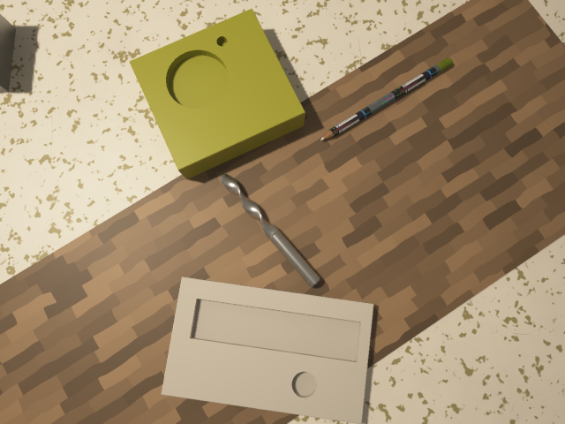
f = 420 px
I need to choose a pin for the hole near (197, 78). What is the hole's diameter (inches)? 2
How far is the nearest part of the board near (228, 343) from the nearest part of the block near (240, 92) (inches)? 3
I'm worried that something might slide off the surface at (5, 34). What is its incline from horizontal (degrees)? 90
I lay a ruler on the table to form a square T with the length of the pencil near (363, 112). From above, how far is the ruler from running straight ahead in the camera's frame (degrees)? 32
